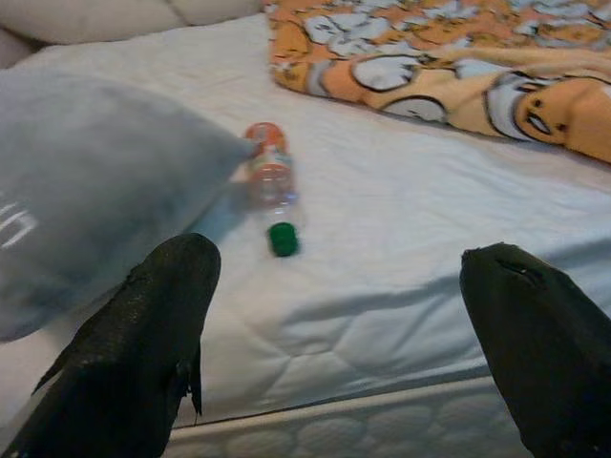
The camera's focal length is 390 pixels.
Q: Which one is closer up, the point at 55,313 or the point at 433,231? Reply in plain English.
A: Between the point at 433,231 and the point at 55,313, the nearer to the camera turns out to be the point at 55,313.
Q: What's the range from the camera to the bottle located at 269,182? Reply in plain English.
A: Along the camera's viewing axis, the bottle located at 269,182 is 43.6 cm out.
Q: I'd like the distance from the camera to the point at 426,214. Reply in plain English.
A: From the viewpoint of this photo, the point at 426,214 is 40.9 cm away.
